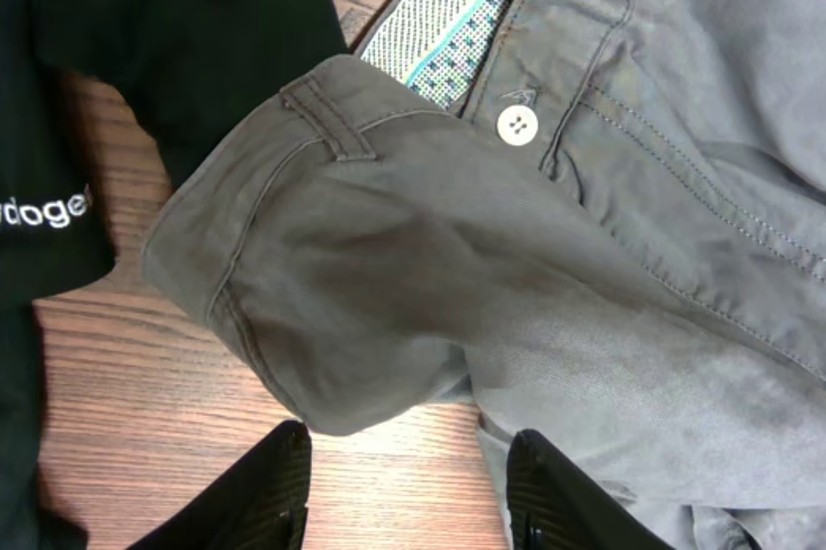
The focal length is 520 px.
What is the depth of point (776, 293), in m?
0.210
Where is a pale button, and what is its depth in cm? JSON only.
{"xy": [518, 120], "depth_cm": 20.2}
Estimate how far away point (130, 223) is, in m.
0.196
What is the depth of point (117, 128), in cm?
18.2
